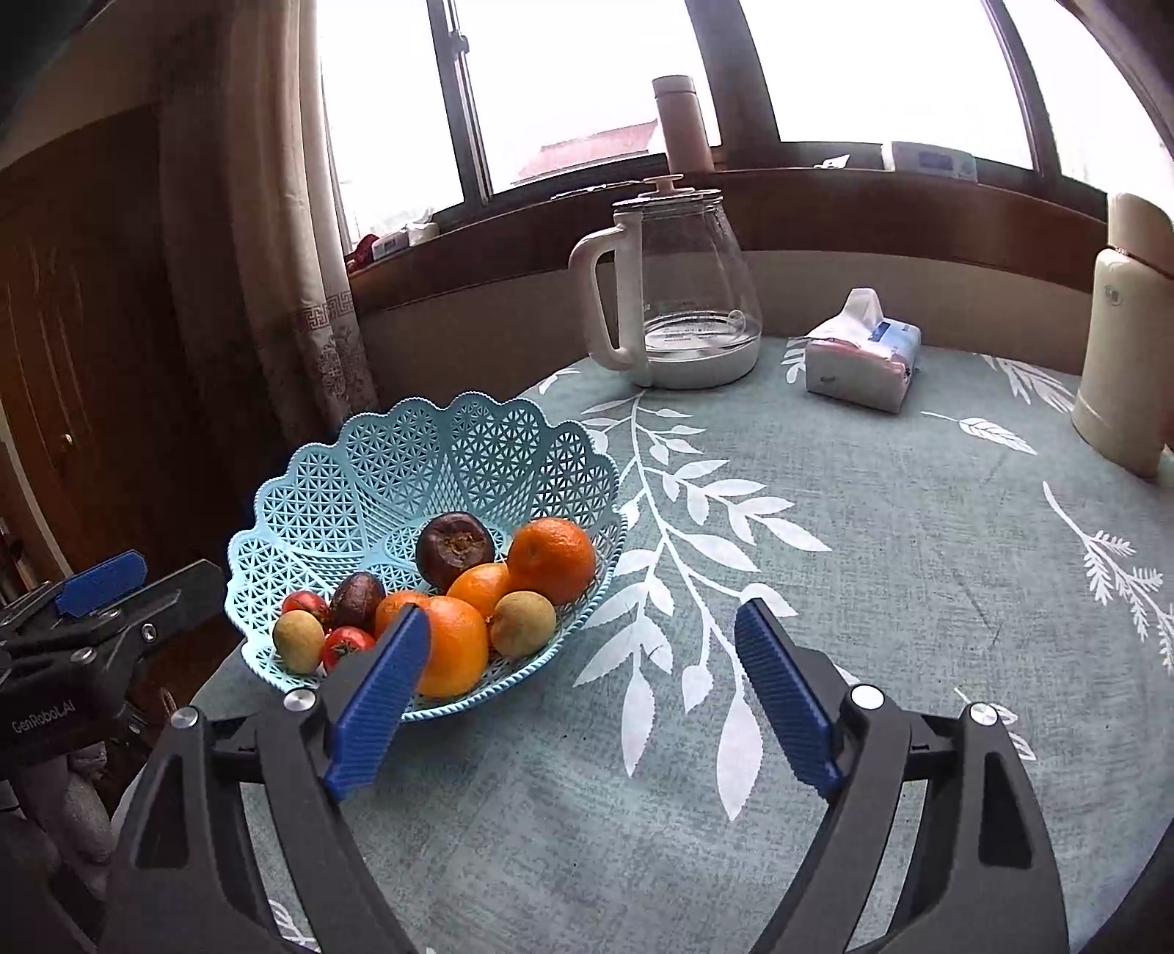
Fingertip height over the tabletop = 6.8 cm.
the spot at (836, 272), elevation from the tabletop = 7.3 cm.
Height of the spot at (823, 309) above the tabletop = 2.2 cm.
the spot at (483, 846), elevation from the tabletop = 0.0 cm.
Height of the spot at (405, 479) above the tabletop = 3.5 cm.
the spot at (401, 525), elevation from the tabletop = 1.6 cm.
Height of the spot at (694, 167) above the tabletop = 22.4 cm.
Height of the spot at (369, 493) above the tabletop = 3.8 cm.
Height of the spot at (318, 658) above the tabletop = 3.9 cm.
